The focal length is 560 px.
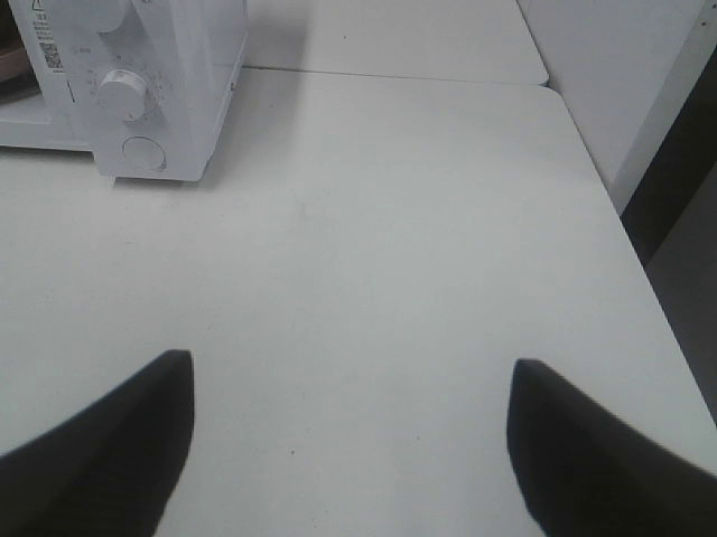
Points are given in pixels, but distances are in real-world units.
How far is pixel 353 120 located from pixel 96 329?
1.130 ft

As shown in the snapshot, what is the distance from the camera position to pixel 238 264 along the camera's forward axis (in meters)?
0.463

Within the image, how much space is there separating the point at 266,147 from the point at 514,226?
261mm

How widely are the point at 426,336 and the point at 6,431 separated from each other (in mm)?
285

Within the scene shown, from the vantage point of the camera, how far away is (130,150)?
1.598 feet

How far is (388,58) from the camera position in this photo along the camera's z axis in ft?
2.352

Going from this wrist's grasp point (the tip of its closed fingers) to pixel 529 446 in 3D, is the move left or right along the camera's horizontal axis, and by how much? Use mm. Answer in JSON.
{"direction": "right", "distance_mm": 33}

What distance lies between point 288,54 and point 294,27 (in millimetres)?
73

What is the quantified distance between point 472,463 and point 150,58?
0.368m

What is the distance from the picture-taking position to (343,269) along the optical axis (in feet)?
1.531

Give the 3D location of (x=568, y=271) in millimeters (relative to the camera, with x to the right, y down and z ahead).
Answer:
(179, 20, 480)

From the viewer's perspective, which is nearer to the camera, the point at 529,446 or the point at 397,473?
the point at 529,446

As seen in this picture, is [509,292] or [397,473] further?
[509,292]

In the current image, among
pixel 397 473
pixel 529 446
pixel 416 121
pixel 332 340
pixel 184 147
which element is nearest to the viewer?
pixel 529 446

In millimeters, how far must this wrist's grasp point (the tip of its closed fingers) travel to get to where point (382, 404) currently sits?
272

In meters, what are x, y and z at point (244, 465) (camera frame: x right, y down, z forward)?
(-0.070, 0.135, 0.348)

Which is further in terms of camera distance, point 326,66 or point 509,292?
point 326,66

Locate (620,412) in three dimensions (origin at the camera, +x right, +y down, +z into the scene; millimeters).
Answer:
(180, 113, 389)

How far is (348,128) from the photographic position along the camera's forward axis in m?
0.609

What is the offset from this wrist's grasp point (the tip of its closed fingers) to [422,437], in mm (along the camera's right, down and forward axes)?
(42, 93, 246)

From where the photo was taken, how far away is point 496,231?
0.510 meters

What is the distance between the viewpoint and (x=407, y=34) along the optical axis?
76.3 cm

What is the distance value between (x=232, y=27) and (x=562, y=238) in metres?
0.406

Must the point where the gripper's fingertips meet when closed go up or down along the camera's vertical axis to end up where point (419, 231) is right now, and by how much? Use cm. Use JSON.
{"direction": "up", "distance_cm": 4.7}

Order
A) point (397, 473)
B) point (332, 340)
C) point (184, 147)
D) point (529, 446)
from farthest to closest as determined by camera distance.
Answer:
point (184, 147) > point (332, 340) > point (397, 473) > point (529, 446)

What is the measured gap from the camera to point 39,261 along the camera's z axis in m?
0.455

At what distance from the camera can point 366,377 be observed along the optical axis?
1.297ft
